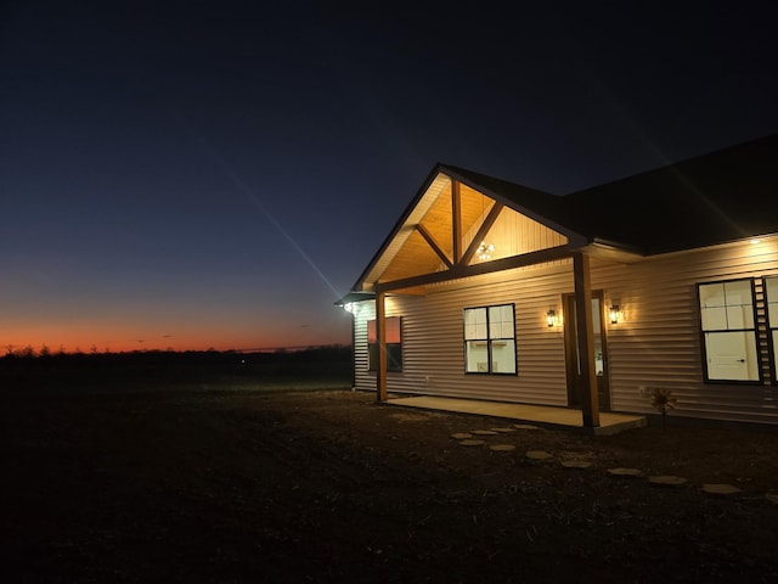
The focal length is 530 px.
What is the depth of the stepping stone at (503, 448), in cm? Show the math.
Endpoints: (488, 448), (515, 448)
True span ≈ 38.7 cm
Span in the image = 515 − 488 = 27 px
Distance from the camera = focal length × true span / span in the image = 530 × 38.7 / 27 = 759.7 cm
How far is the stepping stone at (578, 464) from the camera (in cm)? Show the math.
Endpoints: (561, 463), (591, 465)
True span ≈ 38.1 cm
Span in the image = √((591 − 561)² + (465 − 463)²) = 30 px
Distance from the camera = focal length × true span / span in the image = 530 × 38.1 / 30 = 673.1 cm
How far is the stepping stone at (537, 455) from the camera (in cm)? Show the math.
Endpoints: (525, 455), (552, 455)
True span ≈ 36.6 cm
Span in the image = 552 − 525 = 27 px
Distance from the camera = focal length × true span / span in the image = 530 × 36.6 / 27 = 718.4 cm
